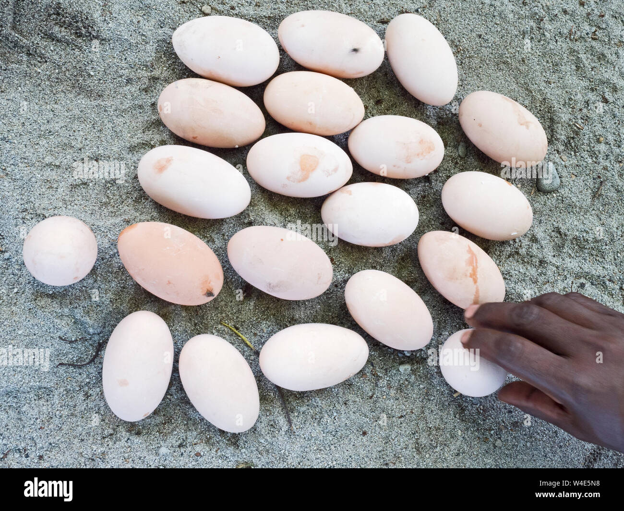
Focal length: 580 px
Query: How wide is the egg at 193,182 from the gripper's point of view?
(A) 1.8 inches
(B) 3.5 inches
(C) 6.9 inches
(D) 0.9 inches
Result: A
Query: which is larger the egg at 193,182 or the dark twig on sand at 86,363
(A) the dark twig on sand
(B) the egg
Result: B
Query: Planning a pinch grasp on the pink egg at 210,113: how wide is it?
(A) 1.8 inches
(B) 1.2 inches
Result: A
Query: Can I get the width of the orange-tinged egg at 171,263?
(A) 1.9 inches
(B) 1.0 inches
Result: A
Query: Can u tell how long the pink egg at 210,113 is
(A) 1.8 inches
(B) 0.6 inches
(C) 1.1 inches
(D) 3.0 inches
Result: D
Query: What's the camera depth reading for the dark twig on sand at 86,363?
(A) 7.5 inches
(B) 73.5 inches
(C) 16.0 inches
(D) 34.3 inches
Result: C
